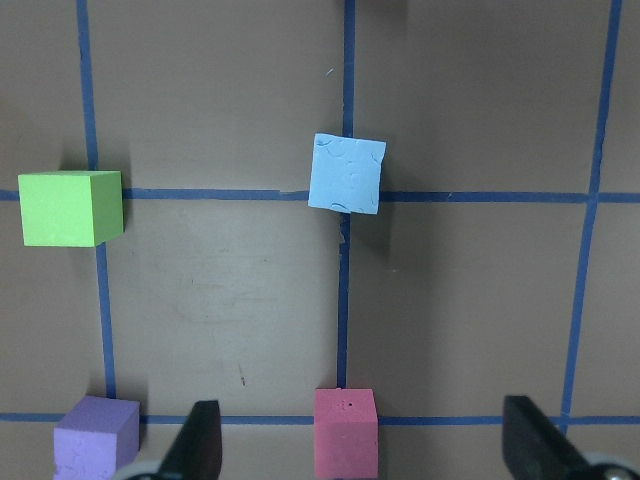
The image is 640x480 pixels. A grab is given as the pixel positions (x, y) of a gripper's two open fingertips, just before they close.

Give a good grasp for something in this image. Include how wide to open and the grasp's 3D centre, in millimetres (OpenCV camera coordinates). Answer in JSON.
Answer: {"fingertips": [[299, 168], [388, 177]], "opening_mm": 79, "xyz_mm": [19, -62, 413]}

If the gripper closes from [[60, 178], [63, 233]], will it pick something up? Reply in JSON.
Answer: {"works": false, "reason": "too_narrow"}

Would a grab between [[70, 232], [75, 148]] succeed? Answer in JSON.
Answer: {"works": false, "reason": "finger_hits_object"}

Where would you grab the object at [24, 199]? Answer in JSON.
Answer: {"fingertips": [[40, 167], [105, 249]]}

